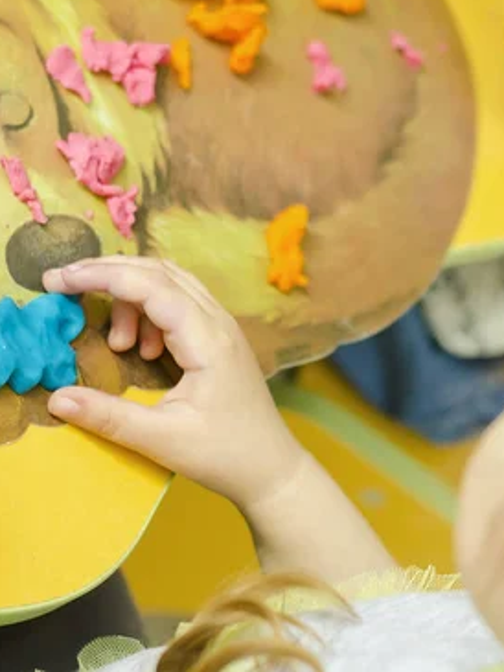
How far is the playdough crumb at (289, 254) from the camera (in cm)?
67.2
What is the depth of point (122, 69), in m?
0.656
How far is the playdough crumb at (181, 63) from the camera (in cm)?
68.2
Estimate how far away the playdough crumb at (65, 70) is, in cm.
63.0
